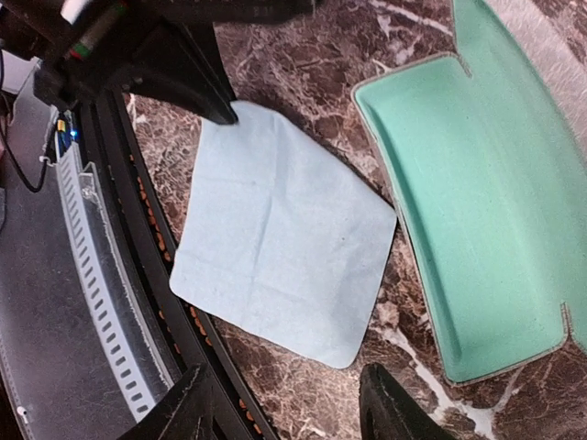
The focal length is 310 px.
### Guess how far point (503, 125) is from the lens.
12 centimeters

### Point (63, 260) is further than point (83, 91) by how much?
18 centimeters

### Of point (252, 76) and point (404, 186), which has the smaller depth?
Point (404, 186)

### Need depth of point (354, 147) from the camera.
17 centimeters

